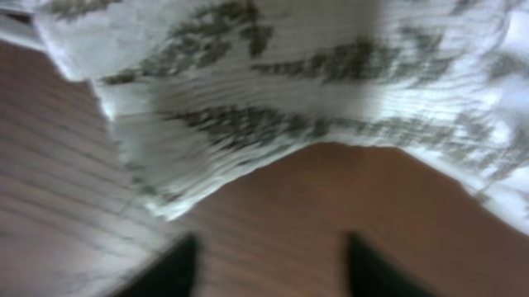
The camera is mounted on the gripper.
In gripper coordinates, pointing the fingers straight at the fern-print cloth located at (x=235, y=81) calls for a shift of 1.3 centimetres left and 4.5 centimetres up.
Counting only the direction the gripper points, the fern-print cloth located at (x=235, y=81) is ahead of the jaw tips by 5.6 centimetres.
